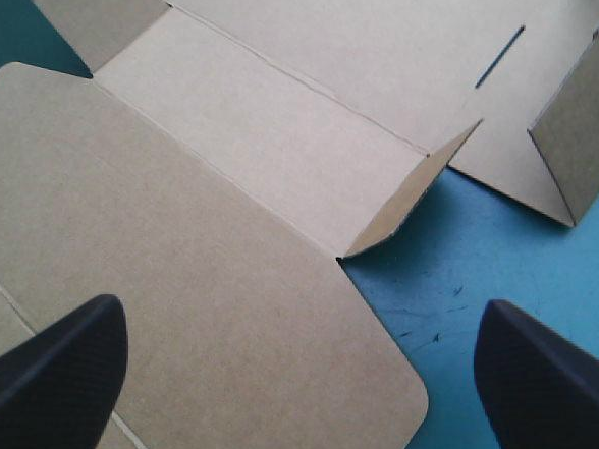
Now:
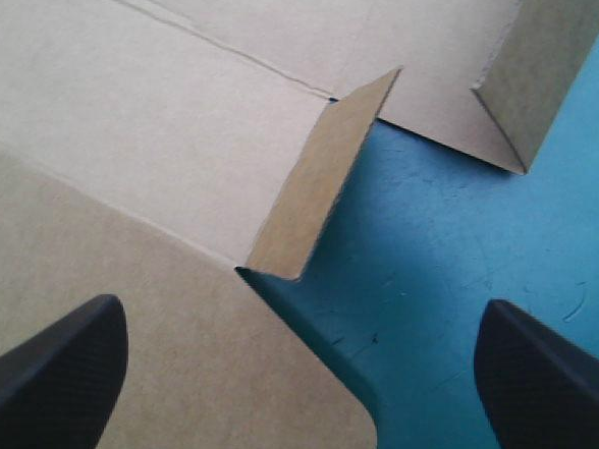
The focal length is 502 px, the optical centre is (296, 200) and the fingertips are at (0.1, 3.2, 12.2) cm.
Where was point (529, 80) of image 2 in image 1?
[573, 142]
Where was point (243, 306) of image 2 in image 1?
[337, 287]
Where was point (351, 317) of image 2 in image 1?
[420, 316]
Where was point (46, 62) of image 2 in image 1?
[231, 104]
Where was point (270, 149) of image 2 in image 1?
[376, 181]
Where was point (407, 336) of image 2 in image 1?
[464, 340]
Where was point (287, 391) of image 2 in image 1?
[360, 357]
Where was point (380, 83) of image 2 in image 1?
[461, 136]
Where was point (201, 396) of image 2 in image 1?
[291, 349]
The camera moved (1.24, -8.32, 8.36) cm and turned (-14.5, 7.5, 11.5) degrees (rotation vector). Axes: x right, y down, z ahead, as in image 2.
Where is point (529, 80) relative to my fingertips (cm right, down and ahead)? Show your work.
In image 1: (573, 142)
Lens distortion: small
Corrected for the turn = (573, 142) rotated by (14.5, -7.5, -11.5) degrees = (480, -35)
Disparity in y = -35 − 80 = -115 px
Pixels from centre = -35 − 200 = -235 px
Depth = (focal length × move down − pixels from centre × move ahead) ÷ disparity = (502 × (-8.32) − (-235) × 8.36) ÷ (-115) = (-4176.64 − (-1964.6)) ÷ (-115) = -2212.04 ÷ (-115) = 19.2 cm
Right of the camera = (x − centre x) × depth ÷ focal length = (529 − 296) × 19.2 ÷ 502 = 8.9 cm
Down from the camera = (y − centre y) × depth ÷ focal length = (80 − 200) × 19.2 ÷ 502 = -4.6 cm
From the fingertips = (right, down, depth) − fingertips = (8.9, -4.6, 19.2) − (0.1, 3.2, 12.2) = (8.8, -7.8, 7.0) cm
Between the fingers? no
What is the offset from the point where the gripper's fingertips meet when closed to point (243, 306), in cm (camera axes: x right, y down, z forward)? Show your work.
In image 1: (337, 287)
Lens distortion: small
Corrected for the turn = (337, 287) rotated by (14.5, -7.5, -11.5) degrees = (275, 156)
Disparity in y = 156 − 306 = -150 px
Pixels from centre = 156 − 200 = -44 px
Depth = (focal length × move down − pixels from centre × move ahead) ÷ disparity = (502 × (-8.32) − (-44) × 8.36) ÷ (-150) = (-4176.64 − (-367.84)) ÷ (-150) = -3808.8 ÷ (-150) = 25.4 cm
Right of the camera = (x − centre x) × depth ÷ focal length = (243 − 296) × 25.4 ÷ 502 = -2.7 cm
Down from the camera = (y − centre y) × depth ÷ focal length = (306 − 200) × 25.4 ÷ 502 = 5.4 cm
From the fingertips = (right, down, depth) − fingertips = (-2.7, 5.4, 25.4) − (0.1, 3.2, 12.2) = (-2.8, 2.2, 13.2) cm
Between the fingers? no
